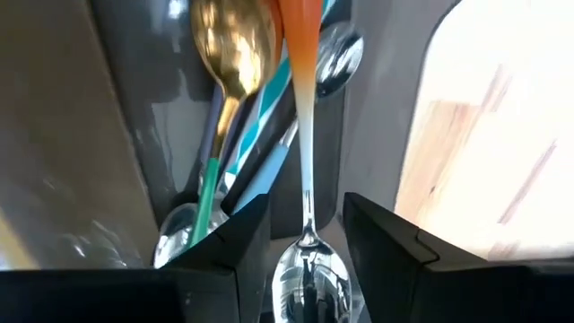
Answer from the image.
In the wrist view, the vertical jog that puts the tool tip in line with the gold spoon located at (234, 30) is 6.3 centimetres up.
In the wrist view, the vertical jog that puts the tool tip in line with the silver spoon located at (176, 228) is 4.0 centimetres down.
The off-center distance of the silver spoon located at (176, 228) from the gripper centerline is 7.4 centimetres left.
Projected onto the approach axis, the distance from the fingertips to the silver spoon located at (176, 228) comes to 4.7 centimetres.
